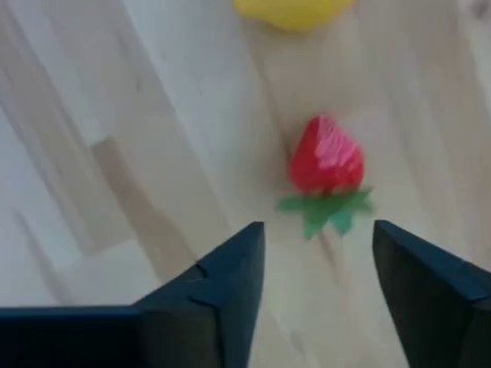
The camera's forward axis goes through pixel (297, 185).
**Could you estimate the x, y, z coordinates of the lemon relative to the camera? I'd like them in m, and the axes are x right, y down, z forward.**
0.000, -0.058, 0.119

